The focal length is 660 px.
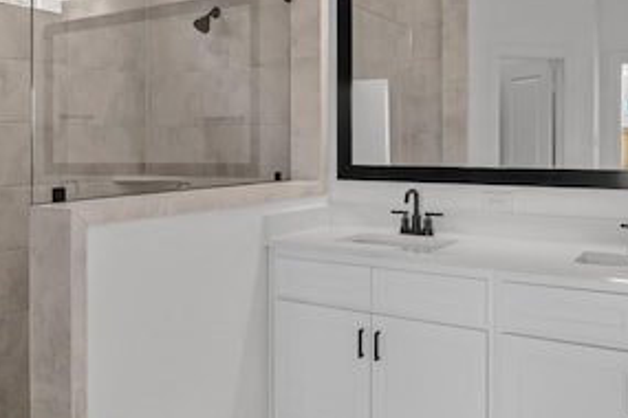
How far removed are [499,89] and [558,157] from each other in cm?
36

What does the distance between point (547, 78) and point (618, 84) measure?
0.25 metres

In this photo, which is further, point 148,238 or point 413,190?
point 413,190

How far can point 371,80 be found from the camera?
120 inches

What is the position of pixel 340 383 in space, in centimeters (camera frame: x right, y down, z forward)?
(9, 66, 264)

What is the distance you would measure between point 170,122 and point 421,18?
1263 mm

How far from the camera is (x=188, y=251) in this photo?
235 centimetres

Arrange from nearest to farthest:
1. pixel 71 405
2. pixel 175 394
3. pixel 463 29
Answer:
pixel 71 405 < pixel 175 394 < pixel 463 29

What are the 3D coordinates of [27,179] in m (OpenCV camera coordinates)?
(-1.30, -0.14, 2.91)

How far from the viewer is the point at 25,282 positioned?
9.73 feet

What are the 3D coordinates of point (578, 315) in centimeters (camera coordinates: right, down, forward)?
(82, 32, 220)

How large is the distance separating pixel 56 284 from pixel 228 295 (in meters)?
0.78

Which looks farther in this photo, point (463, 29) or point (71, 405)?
point (463, 29)

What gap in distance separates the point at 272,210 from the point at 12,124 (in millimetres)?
1214

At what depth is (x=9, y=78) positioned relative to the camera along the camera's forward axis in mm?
2797

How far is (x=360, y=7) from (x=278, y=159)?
806 mm

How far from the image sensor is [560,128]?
267 centimetres

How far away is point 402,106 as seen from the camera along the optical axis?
9.77ft

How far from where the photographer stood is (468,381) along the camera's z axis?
94.1 inches

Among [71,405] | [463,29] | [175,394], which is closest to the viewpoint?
[71,405]

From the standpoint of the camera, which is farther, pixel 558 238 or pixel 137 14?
pixel 558 238

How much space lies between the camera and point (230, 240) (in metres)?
2.56

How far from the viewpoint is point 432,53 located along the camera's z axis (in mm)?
2893
